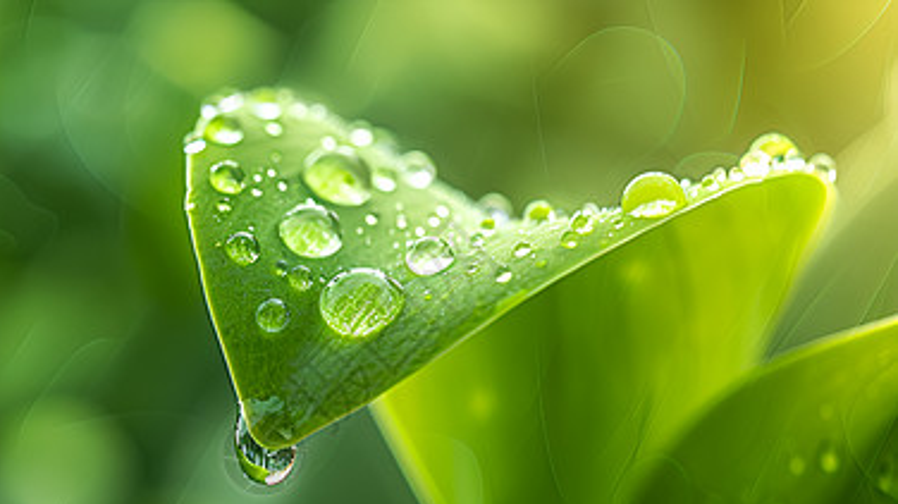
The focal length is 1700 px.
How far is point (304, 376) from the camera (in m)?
0.09
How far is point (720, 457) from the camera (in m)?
0.11
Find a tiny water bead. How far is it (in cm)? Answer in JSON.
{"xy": [361, 302], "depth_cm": 9.7}
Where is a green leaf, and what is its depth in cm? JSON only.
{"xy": [359, 240], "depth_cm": 10.5}
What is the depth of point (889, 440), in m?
0.11
